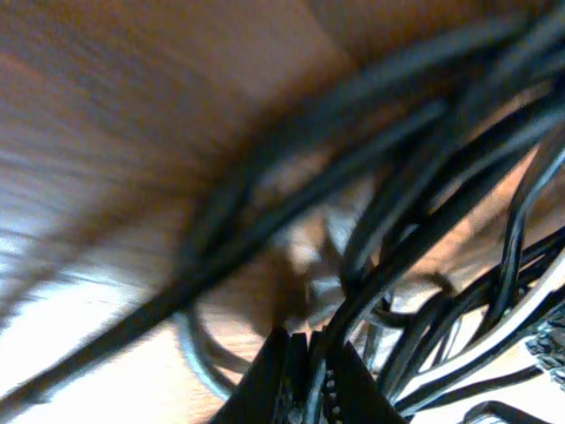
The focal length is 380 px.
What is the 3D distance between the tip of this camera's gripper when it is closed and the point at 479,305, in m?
0.060

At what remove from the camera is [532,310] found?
108 mm

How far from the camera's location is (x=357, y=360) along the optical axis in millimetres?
73

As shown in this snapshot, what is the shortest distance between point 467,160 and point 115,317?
0.066m

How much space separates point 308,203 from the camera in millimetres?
61

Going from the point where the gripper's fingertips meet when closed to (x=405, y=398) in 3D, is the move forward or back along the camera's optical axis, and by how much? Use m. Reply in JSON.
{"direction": "forward", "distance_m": 0.026}

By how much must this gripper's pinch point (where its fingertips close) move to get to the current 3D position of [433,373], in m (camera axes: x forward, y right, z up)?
(0.022, 0.043, -0.017)

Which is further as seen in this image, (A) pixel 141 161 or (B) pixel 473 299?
(B) pixel 473 299

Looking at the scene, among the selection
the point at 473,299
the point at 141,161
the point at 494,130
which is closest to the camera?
the point at 141,161

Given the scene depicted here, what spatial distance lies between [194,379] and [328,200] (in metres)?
0.058

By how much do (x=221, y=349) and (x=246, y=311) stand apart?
14 mm

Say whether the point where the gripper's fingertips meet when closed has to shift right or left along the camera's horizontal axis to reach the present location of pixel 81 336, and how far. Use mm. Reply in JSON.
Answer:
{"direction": "left", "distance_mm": 38}

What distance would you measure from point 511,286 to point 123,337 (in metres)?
0.103

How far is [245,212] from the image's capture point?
5.7cm

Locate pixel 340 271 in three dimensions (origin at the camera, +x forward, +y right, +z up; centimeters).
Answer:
(8.0, 1.2, -1.3)

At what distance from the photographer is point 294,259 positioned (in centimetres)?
7.1

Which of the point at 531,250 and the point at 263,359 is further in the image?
the point at 531,250

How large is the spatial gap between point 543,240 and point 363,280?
71 millimetres

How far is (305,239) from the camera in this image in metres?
0.068

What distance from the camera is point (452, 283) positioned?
4.36 inches

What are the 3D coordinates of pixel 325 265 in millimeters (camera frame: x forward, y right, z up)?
(76, 9, -11)

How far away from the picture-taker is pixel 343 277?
0.268ft

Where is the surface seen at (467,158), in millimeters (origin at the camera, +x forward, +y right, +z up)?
(67, 34, 10)

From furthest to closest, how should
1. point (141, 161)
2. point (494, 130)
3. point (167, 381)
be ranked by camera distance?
1. point (167, 381)
2. point (494, 130)
3. point (141, 161)

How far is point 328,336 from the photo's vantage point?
0.276ft

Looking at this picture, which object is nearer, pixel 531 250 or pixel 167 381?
pixel 167 381

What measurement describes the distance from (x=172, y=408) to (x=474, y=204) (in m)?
0.090
